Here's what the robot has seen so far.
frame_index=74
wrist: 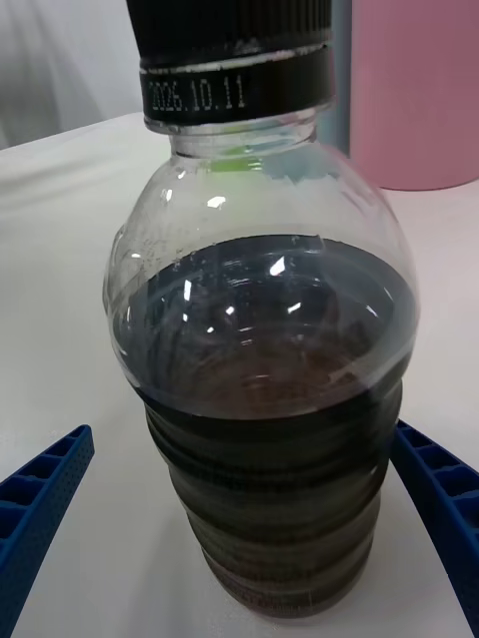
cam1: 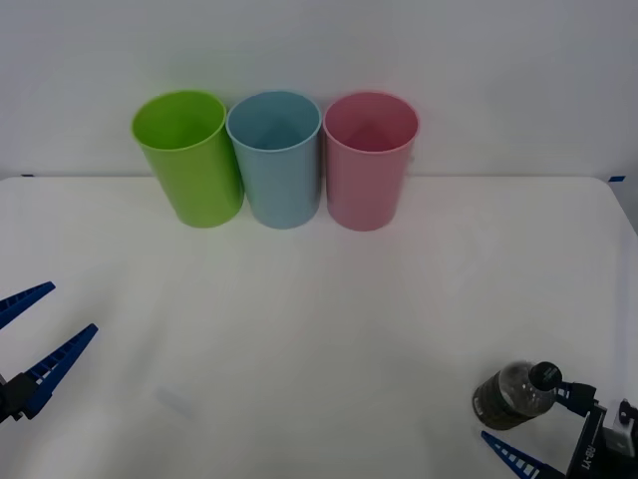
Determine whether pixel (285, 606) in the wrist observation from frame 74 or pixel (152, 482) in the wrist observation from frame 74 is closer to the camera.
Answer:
pixel (285, 606) in the wrist observation from frame 74
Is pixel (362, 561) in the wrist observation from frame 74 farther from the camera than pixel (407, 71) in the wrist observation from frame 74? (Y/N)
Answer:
N
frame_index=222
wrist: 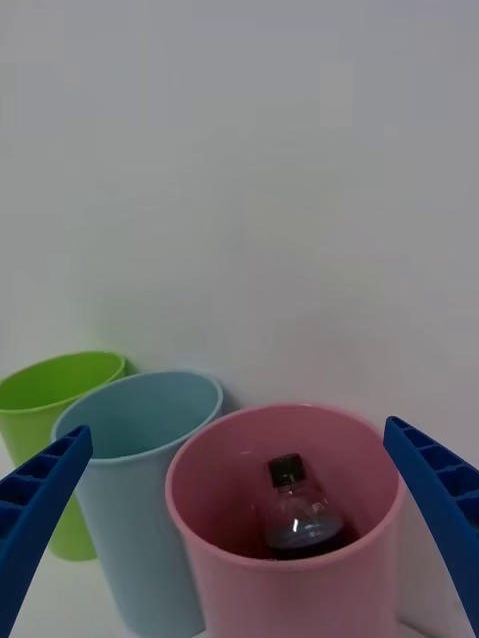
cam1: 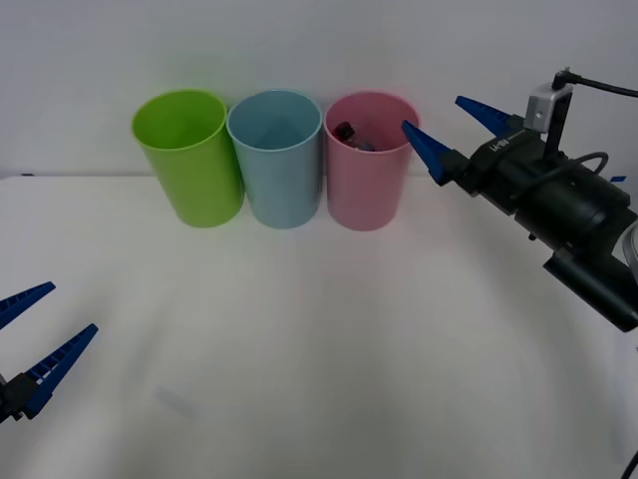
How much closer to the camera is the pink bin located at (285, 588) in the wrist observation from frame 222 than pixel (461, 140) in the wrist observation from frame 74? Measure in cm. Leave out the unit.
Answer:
17.2
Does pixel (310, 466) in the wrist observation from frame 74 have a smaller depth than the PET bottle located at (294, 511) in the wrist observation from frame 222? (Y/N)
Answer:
Y
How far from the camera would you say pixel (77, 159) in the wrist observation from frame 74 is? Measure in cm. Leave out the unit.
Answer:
72.9
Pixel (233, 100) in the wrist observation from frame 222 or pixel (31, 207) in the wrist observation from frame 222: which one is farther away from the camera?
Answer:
pixel (31, 207) in the wrist observation from frame 222
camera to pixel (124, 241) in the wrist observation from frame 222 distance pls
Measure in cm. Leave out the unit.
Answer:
44.9
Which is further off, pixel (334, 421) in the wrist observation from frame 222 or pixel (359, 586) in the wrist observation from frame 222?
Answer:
pixel (334, 421) in the wrist observation from frame 222
